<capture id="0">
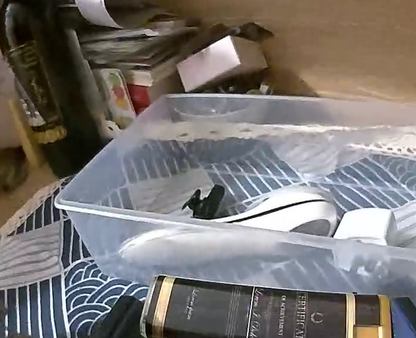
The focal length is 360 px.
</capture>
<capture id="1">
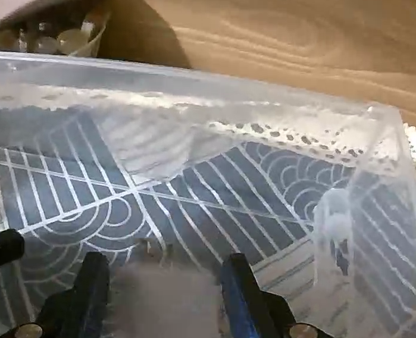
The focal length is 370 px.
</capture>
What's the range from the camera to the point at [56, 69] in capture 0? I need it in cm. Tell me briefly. Maybe 35 centimeters.
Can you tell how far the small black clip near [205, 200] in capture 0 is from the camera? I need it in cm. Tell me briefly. Roughly 28 centimeters.
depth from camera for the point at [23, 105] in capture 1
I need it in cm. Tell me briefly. Close to 21 centimeters.
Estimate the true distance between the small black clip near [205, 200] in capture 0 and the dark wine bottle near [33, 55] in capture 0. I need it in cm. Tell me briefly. Approximately 23 centimeters.
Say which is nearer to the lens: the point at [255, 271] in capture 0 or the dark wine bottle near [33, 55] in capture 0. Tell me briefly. Pretty sure it's the point at [255, 271] in capture 0.
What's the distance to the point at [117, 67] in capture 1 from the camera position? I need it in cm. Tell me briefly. Approximately 15 centimeters.
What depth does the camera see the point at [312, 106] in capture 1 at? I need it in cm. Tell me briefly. I'd say 15 centimeters.
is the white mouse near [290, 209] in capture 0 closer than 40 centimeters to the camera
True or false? true
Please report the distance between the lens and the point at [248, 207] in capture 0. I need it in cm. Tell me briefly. I'd say 30 centimeters.
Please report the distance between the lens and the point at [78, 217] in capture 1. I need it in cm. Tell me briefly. 18 centimeters or so.
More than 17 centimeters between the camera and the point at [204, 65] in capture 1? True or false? true
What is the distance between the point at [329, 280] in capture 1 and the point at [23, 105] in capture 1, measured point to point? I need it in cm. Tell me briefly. I get 21 centimeters.
